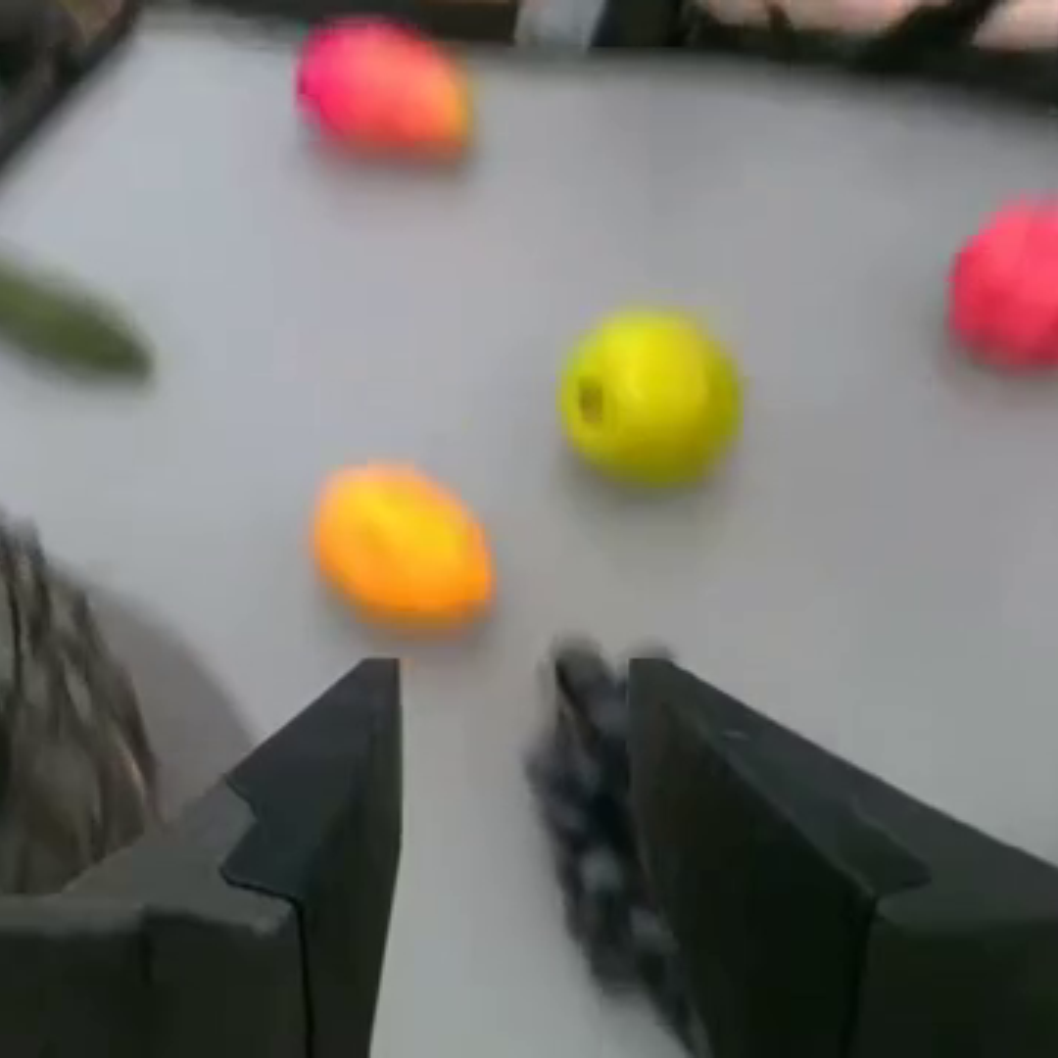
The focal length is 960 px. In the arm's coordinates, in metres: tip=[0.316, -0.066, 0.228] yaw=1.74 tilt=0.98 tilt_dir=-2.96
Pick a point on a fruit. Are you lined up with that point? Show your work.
Fruit: pixel (653, 380)
Spot straight below the gripper: (464, 1040)
Gap right in the picture ≈ 0.078 m
Gap up in the picture ≈ 0.222 m
Picture right, in the arm's axes = (cos(yaw), sin(yaw)) = (cos(1.74), sin(1.74)) = (-0.168, 0.986)
Picture up, in the arm's axes = (-sin(yaw), cos(yaw)) = (-0.986, -0.168)
Move = gap right × picture right + gap up × picture up = 0.078 × (-0.168, 0.986) + 0.222 × (-0.986, -0.168) = (-0.232, 0.040) m
Target = tip + move = (0.316, -0.066) + (-0.232, 0.040) = (0.084, -0.026) m
Length of the move = √((-0.232)² + 0.040²) = 0.235 m
Lined up (within 0.02 m)? 0.235 ≥ 0.02, so no
